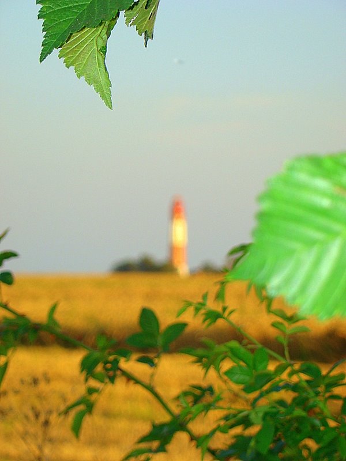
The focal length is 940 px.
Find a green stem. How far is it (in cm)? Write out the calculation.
Location: (255, 340)
Opposite edges: (222, 317), (285, 362)
Size in pixels = sqrt((285 - 222)**2 + (362 - 317)**2) = 77 px
True size ~ 9.0 cm
Distance = focal length * true size / size in pixels = 940 * 9.0 / 77 = 109.9 cm
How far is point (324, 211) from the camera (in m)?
0.994
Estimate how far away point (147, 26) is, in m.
1.055
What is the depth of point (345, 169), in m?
0.996
